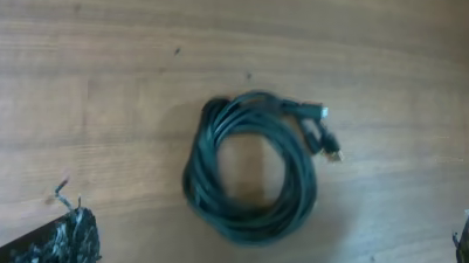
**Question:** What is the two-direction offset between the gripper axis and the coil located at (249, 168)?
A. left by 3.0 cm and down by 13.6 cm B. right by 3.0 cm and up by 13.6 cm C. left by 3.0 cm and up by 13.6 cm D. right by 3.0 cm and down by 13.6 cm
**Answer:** A. left by 3.0 cm and down by 13.6 cm

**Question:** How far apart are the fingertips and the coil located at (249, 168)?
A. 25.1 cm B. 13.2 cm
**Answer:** A. 25.1 cm

